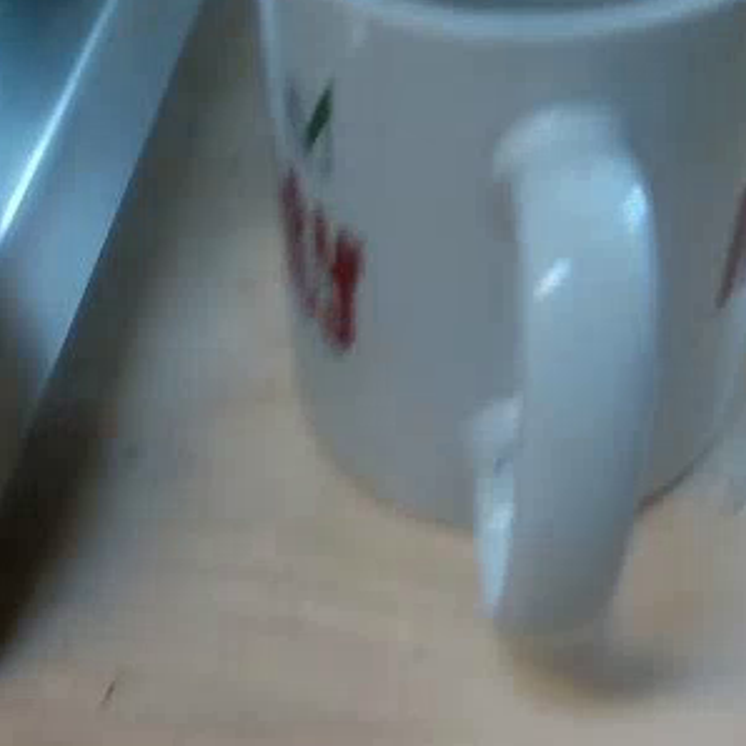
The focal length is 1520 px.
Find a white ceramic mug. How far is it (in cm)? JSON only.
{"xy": [534, 81], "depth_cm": 19.5}
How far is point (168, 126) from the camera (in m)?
0.35
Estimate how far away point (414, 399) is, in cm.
24.4
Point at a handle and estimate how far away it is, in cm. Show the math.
Position in the image: (562, 446)
Endpoints: (542, 643), (591, 110)
Size in pixels = √((591 - 542)² + (643 - 110)²) = 535 px
Actual size ≈ 7.3 cm
Depth = focal length · actual size / size in pixels = 1520 · 7.3 / 535 = 20.7 cm
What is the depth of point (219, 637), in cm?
25.4
